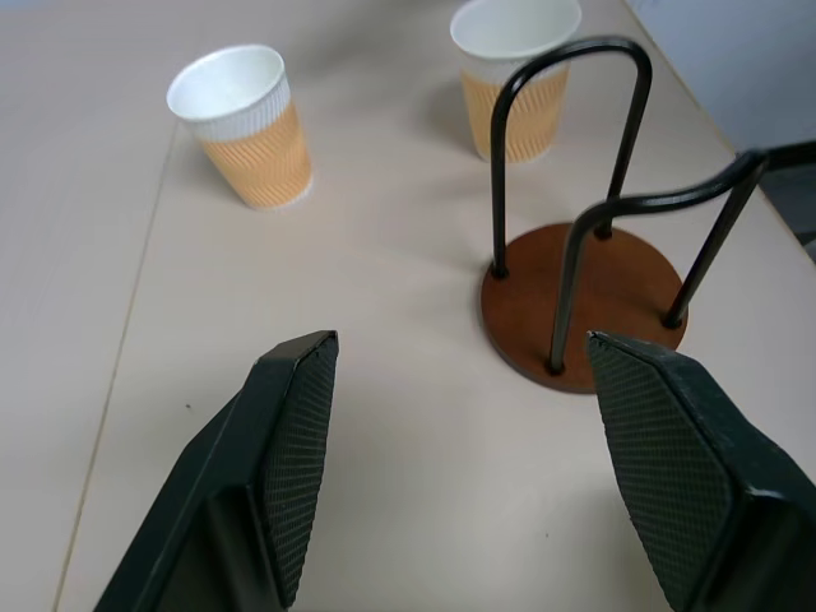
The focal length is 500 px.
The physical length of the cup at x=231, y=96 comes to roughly 10.4 cm.
